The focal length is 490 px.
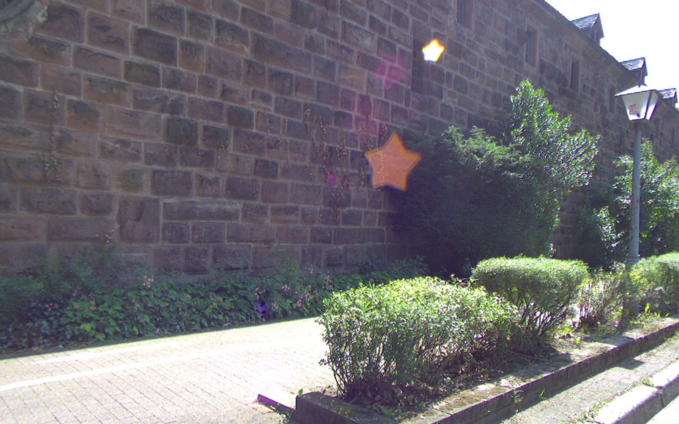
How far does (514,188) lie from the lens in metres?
12.3

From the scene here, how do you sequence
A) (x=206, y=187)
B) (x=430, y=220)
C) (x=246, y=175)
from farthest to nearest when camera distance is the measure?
(x=430, y=220) > (x=246, y=175) > (x=206, y=187)

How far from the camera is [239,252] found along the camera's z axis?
838 cm

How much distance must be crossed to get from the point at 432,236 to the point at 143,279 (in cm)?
664

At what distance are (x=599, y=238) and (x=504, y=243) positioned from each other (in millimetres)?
7452

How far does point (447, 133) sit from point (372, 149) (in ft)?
5.41

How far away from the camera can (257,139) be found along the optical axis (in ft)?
28.6

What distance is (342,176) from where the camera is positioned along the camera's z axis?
10.3m

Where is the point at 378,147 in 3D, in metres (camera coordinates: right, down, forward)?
(0.85, -1.38, 11.12)

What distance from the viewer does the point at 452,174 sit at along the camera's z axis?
11.4 metres

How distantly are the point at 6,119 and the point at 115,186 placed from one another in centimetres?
159

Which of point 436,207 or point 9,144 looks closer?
point 9,144

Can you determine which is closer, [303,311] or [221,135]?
[303,311]

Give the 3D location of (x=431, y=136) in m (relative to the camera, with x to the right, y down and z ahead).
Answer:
(2.07, -1.66, 11.48)

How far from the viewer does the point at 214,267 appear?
7.99 meters

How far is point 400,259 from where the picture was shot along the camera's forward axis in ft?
32.8

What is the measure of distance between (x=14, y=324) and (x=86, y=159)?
252cm

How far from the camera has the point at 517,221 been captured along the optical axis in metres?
12.3

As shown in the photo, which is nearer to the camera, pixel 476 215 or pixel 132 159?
pixel 132 159

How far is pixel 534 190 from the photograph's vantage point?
12.8m

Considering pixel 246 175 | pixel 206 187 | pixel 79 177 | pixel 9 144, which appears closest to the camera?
pixel 9 144

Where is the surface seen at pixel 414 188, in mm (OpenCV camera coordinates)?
(1758, -535, 11898)

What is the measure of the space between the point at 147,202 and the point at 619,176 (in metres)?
20.1
